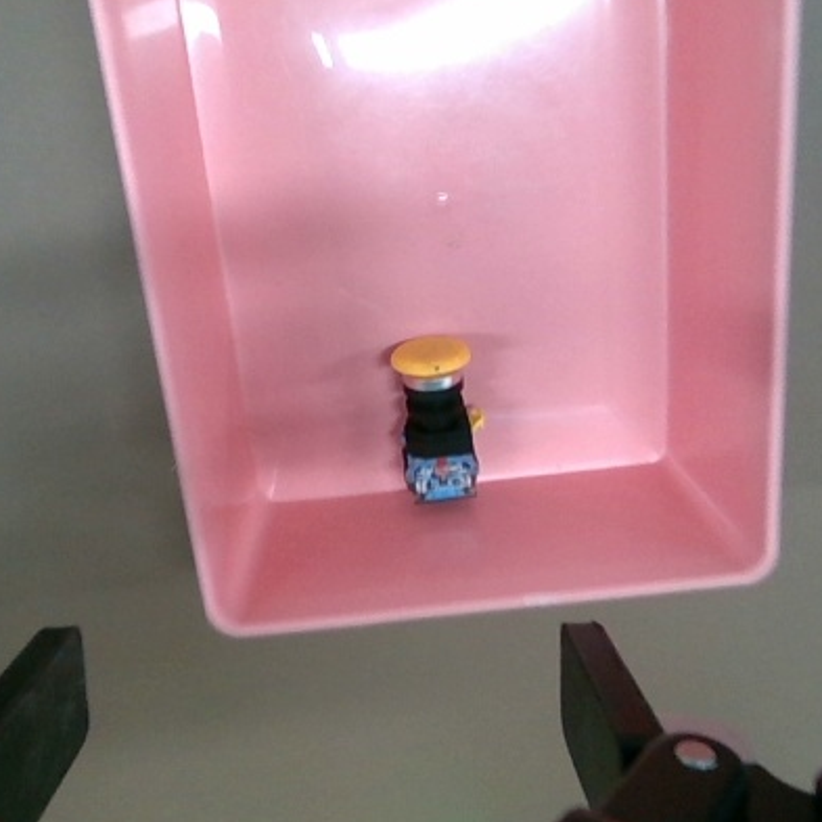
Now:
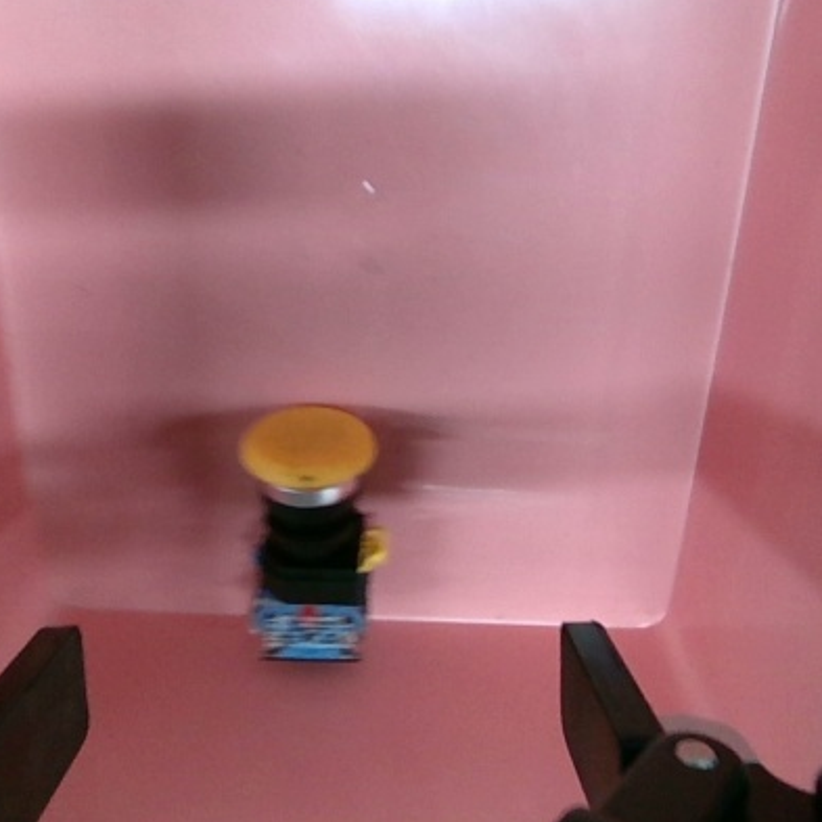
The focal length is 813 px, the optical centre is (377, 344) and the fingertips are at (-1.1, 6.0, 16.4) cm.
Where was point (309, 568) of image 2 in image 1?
[439, 433]
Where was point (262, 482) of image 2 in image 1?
[405, 376]
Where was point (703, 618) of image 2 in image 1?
[690, 450]
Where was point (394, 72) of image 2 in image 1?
[449, 125]
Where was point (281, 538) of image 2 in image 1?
[420, 416]
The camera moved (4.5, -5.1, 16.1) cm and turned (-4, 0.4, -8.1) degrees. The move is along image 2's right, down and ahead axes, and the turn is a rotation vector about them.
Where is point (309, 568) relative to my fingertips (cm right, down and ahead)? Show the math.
Match in image 1: (439, 433)
Lens distortion: small
Corrected for the turn = (439, 433) rotated by (4, -0.4, 8.1) degrees = (424, 383)
Shift in y = 383 - 568 = -185 px
Pixels from centre = 383 - 344 = 39 px
Depth = (focal length * move down - pixels from centre * move ahead) / shift = (813 * (-5.1) - 39 * 16.1) / (-185) = (-4146.3 - 627.9) / (-185) = -4774.2 / (-185) = 25.8 cm
Right of the camera = (x - centre x) * depth / focal length = (309 - 377) * 25.8 / 813 = -2.2 cm
Down from the camera = (y - centre y) * depth / focal length = (568 - 344) * 25.8 / 813 = 7.1 cm
From the fingertips = (right, down, depth) - fingertips = (-2.2, 7.1, 25.8) - (-1.1, 6.0, 16.4) = (-1.1, 1.1, 9.4) cm
Would closing now pinch that exact spot? no
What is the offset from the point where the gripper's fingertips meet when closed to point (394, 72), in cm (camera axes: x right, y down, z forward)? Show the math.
Match in image 1: (449, 125)
Lens distortion: small
Corrected for the turn = (449, 125) rotated by (4, -0.4, 8.1) degrees = (480, 76)
Shift in x = 480 - 394 = 86 px
Pixels from centre = 480 - 377 = 103 px
Depth = (focal length * move right - pixels from centre * move ahead) / shift = (813 * 4.5 - 103 * 16.1) / 86 = (3658.5 - 1658.3) / 86 = 2000.2 / 86 = 23.3 cm
Right of the camera = (x - centre x) * depth / focal length = (394 - 377) * 23.3 / 813 = 0.5 cm
Down from the camera = (y - centre y) * depth / focal length = (72 - 344) * 23.3 / 813 = -7.8 cm
From the fingertips = (right, down, depth) - fingertips = (0.5, -7.8, 23.3) - (-1.1, 6.0, 16.4) = (1.6, -13.8, 6.9) cm
Would closing now pinch that exact spot? no
